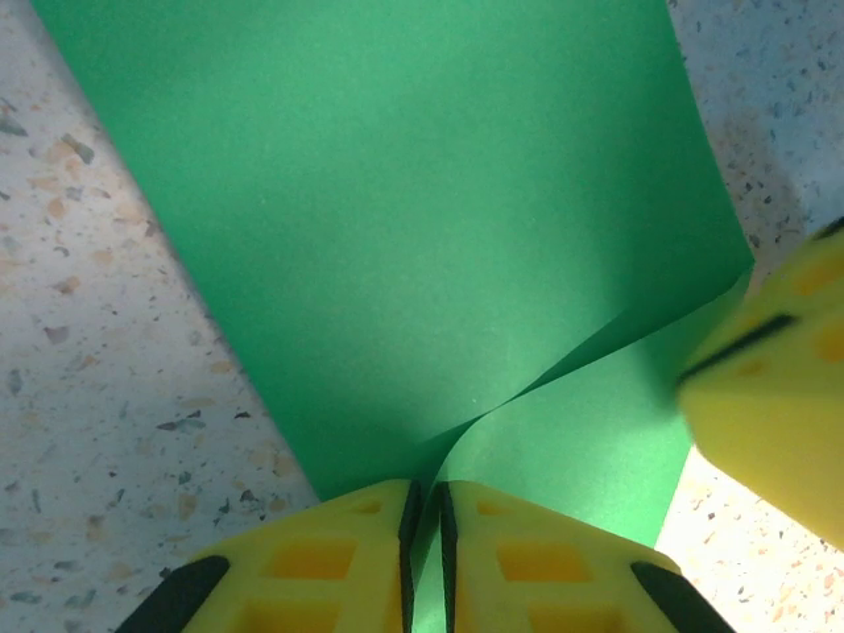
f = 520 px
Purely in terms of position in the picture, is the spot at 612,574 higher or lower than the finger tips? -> Lower
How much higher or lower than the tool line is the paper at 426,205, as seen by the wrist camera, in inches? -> Up: 2.0 inches
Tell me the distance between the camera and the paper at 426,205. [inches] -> 3.5 inches
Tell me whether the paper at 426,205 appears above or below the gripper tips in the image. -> Above
